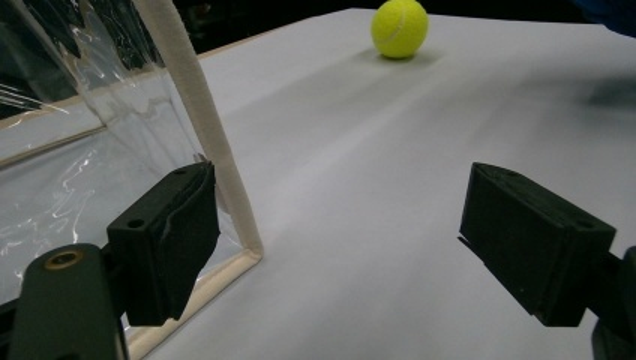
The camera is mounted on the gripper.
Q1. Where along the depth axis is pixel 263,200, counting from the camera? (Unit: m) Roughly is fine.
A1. 0.21m

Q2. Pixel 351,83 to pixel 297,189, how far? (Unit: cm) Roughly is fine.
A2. 19cm

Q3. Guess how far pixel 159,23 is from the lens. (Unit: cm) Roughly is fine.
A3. 11cm

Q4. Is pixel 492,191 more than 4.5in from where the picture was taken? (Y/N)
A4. N

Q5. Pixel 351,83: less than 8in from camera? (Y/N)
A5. N

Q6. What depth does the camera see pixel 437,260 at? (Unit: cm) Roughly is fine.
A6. 17cm

